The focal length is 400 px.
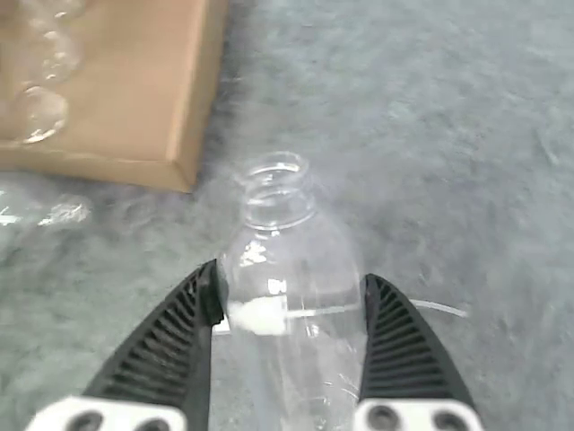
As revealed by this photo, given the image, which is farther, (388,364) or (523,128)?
(523,128)

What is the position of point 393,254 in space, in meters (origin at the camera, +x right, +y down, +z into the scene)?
(0.061, 0.024, 0.253)

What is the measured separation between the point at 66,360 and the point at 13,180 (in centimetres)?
12.1

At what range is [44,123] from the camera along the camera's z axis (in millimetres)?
274

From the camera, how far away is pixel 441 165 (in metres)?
0.269

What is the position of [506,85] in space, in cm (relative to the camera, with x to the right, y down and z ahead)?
(14.8, -9.2, 28.6)

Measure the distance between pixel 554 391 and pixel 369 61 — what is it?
0.787 ft

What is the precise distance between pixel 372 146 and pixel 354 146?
0.012 m

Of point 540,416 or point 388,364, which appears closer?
point 388,364

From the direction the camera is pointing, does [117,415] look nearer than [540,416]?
Yes

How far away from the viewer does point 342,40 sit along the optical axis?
293mm

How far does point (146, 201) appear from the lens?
258 millimetres

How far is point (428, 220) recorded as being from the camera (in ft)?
0.850

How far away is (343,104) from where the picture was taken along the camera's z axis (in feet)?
0.913

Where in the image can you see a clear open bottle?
(287, 261)

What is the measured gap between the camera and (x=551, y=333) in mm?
245

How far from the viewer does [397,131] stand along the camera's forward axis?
27.4 cm

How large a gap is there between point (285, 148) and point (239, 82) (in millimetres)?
60
